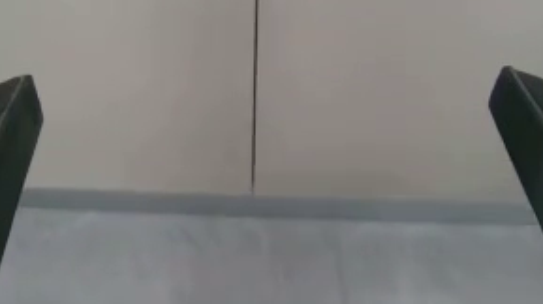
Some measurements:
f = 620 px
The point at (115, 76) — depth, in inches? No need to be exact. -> Roughly 24 inches.
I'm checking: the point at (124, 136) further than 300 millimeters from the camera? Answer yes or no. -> Yes.
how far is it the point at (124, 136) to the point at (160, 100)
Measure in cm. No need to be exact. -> Looks like 7 centimeters.
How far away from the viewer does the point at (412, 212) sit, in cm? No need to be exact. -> 88 centimeters.
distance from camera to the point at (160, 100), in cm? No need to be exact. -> Maybe 64 centimeters.
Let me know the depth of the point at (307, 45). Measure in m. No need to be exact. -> I'd estimate 0.59 meters.
